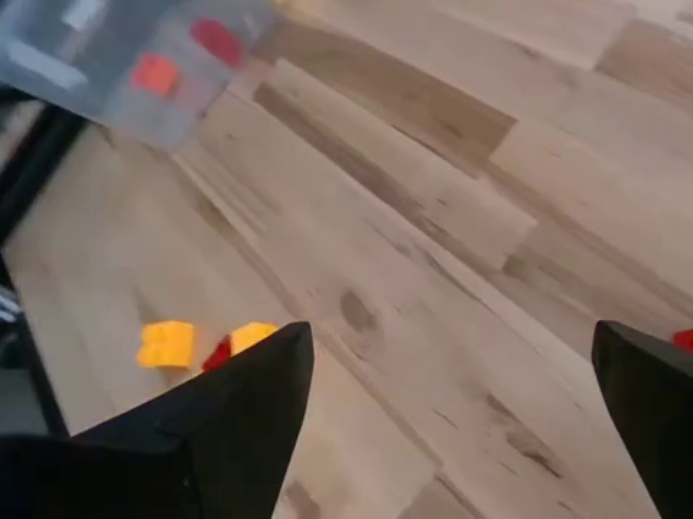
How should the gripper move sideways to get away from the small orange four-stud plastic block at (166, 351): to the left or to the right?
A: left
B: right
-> B
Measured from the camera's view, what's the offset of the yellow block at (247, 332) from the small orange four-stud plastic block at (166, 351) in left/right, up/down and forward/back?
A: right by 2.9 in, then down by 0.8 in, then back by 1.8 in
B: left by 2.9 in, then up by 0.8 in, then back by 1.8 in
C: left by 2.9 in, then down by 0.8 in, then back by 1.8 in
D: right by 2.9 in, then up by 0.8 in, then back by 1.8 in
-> D
